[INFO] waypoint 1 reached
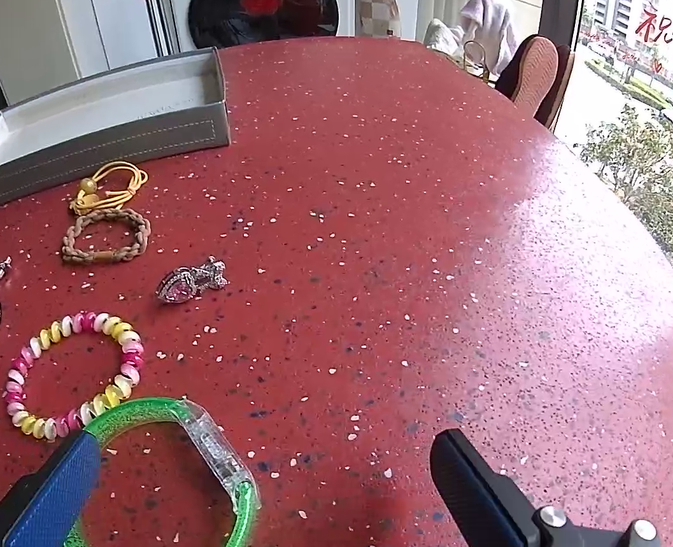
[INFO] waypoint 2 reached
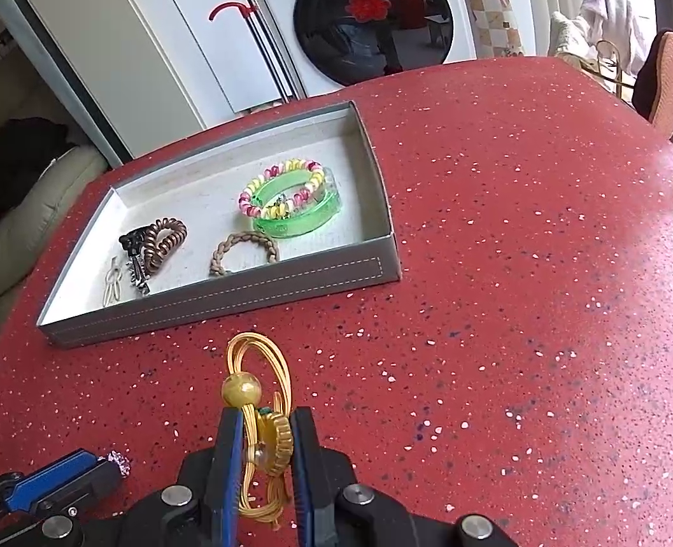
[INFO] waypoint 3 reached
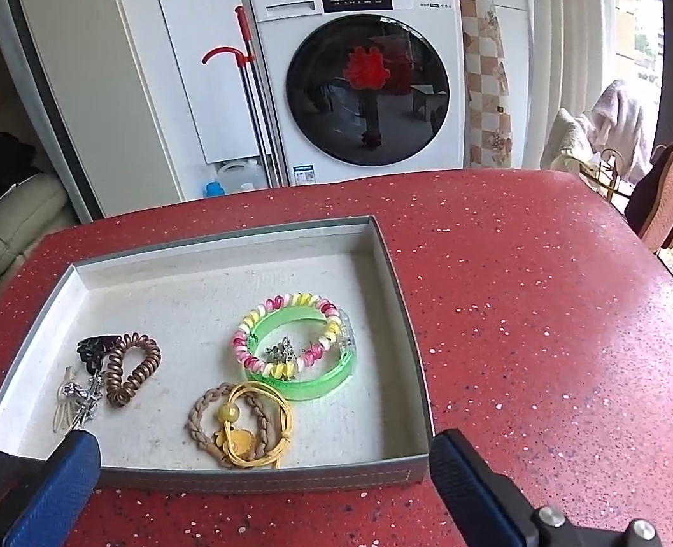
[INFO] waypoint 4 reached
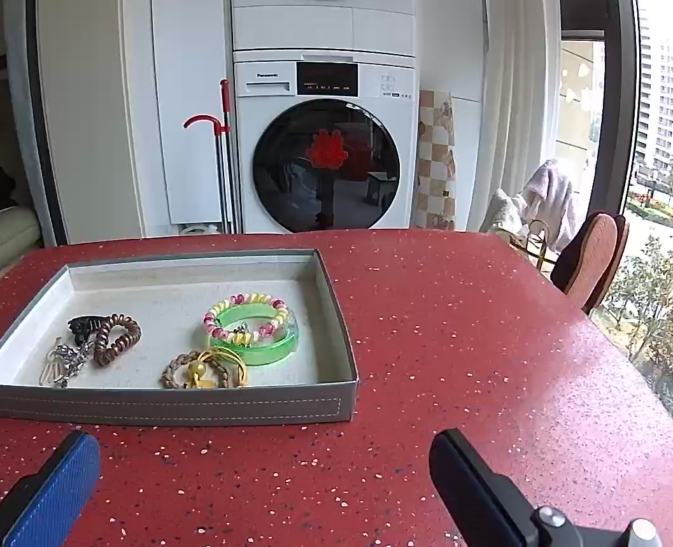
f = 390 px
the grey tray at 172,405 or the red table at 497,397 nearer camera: grey tray
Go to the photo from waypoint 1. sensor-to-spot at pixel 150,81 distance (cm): 39.1
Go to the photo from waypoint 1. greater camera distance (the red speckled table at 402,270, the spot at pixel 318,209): spot at pixel 318,209
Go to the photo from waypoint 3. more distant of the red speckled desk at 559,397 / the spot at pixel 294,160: spot at pixel 294,160
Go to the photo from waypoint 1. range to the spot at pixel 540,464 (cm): 13.0
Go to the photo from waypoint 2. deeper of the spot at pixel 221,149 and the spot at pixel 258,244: spot at pixel 221,149
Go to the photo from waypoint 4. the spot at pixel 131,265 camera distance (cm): 38.8
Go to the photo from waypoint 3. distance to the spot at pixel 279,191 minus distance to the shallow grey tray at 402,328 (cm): 21.9
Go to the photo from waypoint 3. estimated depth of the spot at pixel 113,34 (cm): 68.3
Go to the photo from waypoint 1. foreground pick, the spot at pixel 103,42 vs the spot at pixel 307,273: spot at pixel 307,273
